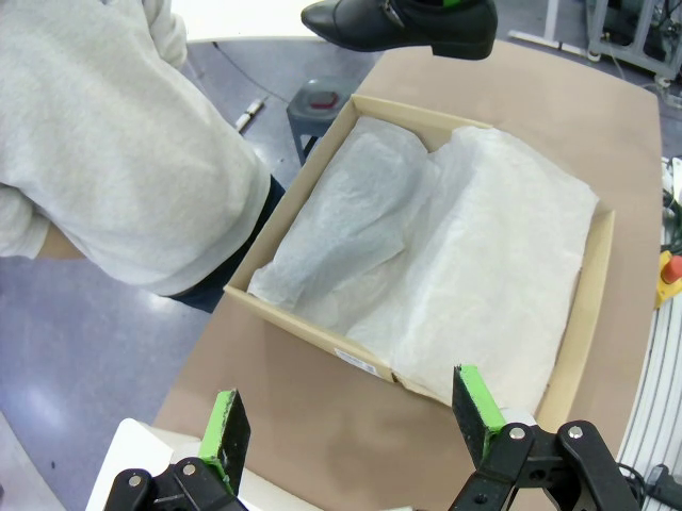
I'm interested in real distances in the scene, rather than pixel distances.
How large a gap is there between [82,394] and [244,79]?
2110 millimetres

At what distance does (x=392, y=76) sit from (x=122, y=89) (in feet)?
1.661

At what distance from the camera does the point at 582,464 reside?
0.074 m

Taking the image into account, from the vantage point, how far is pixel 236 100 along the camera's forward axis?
2164 mm

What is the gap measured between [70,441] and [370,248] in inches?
81.47

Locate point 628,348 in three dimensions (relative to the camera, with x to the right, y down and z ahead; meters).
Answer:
(0.386, 0.117, 0.412)

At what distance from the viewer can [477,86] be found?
654 millimetres

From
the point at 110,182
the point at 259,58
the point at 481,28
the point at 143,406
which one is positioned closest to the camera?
the point at 481,28

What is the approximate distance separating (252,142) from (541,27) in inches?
79.52

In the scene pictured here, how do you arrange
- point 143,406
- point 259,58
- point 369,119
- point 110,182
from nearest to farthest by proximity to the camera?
point 110,182 < point 369,119 < point 143,406 < point 259,58

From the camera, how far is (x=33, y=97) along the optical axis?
0.314 meters

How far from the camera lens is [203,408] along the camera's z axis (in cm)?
50.2

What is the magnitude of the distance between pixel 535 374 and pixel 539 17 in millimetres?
2687

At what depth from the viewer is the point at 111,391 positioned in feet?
5.320

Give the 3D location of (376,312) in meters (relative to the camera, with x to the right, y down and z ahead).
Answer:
(0.046, 0.066, 0.499)

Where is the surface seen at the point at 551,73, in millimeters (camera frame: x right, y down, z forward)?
(423, -379, 638)

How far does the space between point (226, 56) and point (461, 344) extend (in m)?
2.738

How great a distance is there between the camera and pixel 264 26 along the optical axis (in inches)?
34.70

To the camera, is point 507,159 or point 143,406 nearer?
point 507,159

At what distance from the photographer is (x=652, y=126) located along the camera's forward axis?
543 millimetres

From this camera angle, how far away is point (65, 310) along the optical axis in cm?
191.3

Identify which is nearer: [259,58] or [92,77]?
[92,77]

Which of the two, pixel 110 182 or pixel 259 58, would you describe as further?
pixel 259 58
